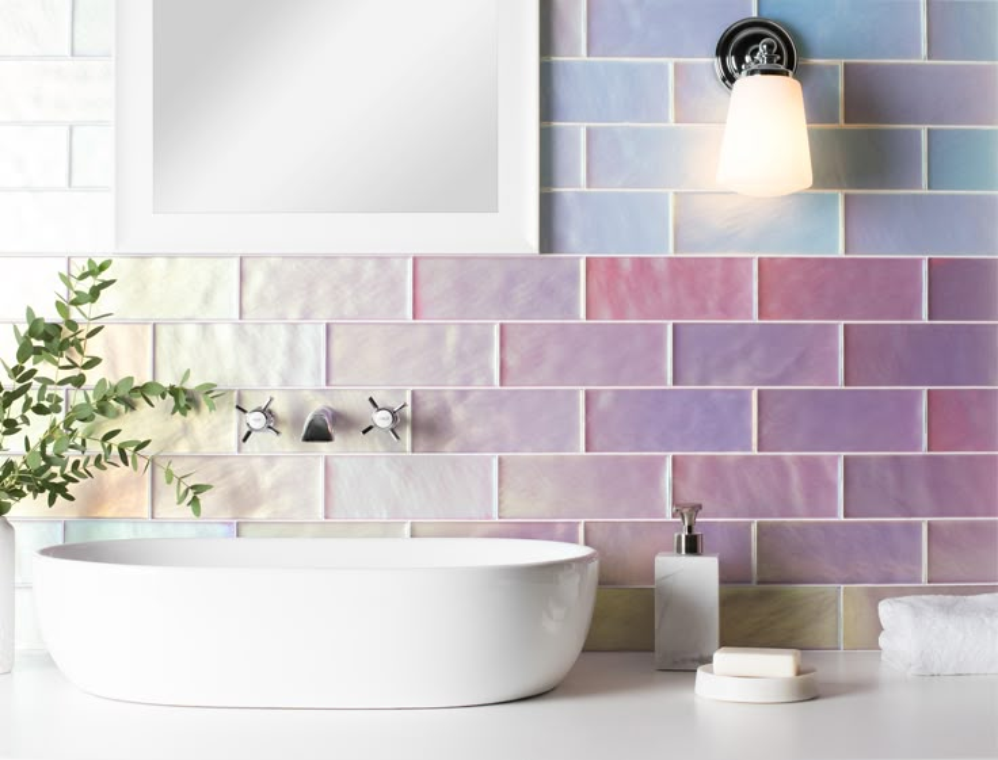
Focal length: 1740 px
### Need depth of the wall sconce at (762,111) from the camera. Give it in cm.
I'd estimate 206.9 cm.

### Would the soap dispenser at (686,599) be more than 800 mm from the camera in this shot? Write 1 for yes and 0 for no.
1

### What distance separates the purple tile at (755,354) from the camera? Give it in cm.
It's roughly 215.8 cm from the lens.

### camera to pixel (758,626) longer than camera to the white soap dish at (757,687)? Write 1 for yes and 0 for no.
1

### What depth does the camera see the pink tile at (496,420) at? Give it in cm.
I'd estimate 215.4 cm.

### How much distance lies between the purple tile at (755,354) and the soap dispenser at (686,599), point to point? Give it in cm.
The distance is about 34.2 cm.

